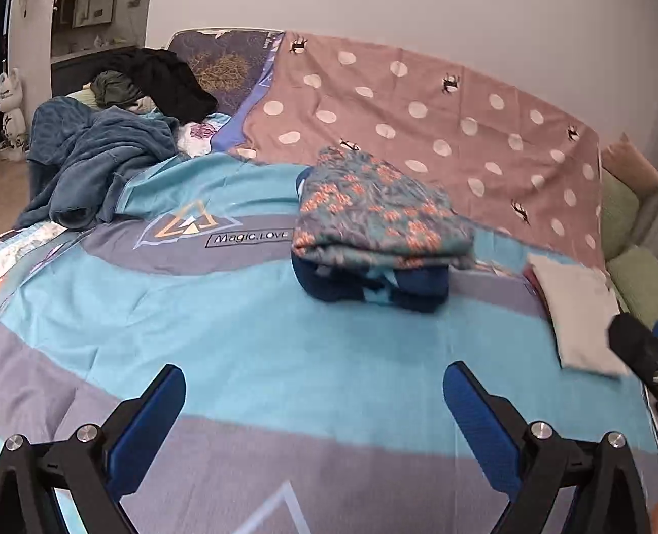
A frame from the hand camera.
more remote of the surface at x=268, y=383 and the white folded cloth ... the white folded cloth
